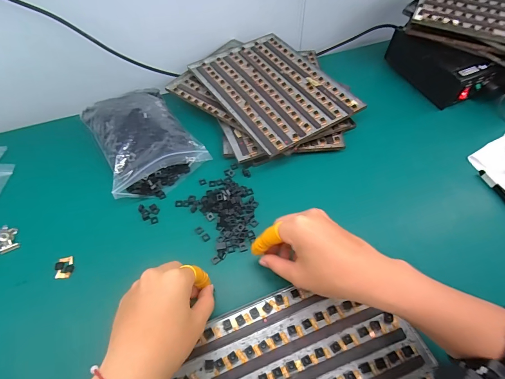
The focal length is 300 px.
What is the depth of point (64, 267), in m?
0.356
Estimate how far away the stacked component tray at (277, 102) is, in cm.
49.4
